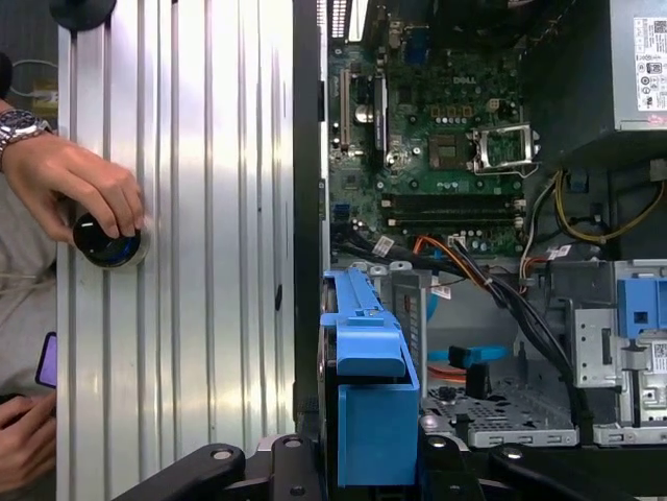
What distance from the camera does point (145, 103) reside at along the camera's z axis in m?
0.486

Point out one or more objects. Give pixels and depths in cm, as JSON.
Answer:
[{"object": "metal drive cage", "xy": [500, 409], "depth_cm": 39.2}, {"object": "black knob", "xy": [104, 238], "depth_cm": 43.0}, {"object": "disk", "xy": [369, 376], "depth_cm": 10.7}]

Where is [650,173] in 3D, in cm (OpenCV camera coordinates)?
(31.6, -8.0, 40.4)

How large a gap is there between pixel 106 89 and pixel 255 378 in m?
0.385

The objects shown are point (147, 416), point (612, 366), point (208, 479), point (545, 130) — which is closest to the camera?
point (208, 479)

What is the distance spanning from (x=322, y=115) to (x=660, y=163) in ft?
1.090

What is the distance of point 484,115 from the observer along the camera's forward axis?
1.546ft

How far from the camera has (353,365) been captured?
10.5 cm

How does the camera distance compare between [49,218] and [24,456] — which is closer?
[49,218]

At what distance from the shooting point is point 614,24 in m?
0.334

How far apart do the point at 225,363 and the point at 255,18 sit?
1.350 ft

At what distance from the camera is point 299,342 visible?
30.1 cm

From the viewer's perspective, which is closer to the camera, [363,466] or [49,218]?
[363,466]

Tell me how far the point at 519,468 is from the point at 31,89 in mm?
1735

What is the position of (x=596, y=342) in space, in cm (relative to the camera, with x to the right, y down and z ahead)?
(20.6, 6.8, 31.7)

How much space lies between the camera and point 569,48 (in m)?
0.389

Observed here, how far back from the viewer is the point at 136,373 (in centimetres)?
47.3

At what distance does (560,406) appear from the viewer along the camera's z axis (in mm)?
393
